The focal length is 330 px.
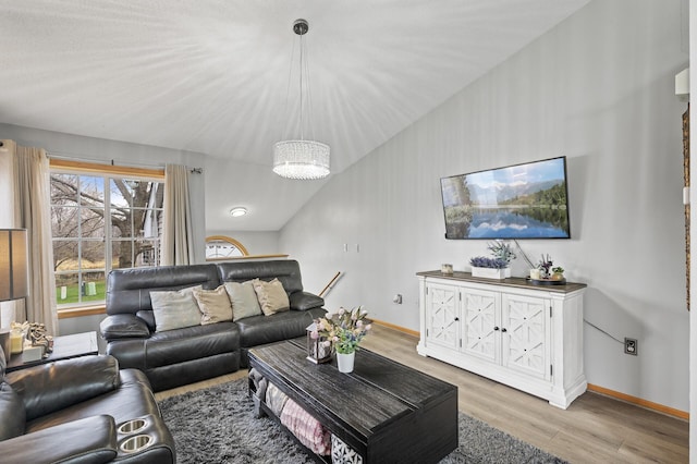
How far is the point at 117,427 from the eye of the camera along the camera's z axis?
1435mm

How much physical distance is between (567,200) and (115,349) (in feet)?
13.2

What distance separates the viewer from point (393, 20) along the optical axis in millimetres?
2713

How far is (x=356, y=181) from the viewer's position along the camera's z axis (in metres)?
5.30

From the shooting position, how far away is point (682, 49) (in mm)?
2348

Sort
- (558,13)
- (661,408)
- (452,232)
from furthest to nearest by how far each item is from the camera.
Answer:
(452,232)
(558,13)
(661,408)

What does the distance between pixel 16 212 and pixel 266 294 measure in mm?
2530

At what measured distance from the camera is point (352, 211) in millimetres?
5406

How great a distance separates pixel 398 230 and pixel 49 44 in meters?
3.85

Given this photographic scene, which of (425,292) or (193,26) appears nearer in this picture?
(193,26)

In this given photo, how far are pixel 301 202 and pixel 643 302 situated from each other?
5191 millimetres

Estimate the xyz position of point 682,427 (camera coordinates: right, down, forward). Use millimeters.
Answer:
(2272, 1330, 2246)

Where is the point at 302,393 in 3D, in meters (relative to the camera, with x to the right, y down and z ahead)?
(-0.26, 0.92, 1.87)

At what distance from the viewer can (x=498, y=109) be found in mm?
3471

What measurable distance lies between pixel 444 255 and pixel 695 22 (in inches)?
115

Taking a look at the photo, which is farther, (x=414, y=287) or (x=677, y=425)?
(x=414, y=287)

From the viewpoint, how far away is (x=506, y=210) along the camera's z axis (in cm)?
330

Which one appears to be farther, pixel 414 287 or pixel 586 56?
pixel 414 287

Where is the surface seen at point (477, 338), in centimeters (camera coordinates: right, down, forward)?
(123, 101, 315)

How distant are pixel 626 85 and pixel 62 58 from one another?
4.43 metres

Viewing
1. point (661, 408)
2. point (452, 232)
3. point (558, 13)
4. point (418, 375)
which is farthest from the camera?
point (452, 232)

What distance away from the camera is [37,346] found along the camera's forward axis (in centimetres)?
228

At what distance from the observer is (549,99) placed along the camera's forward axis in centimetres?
307
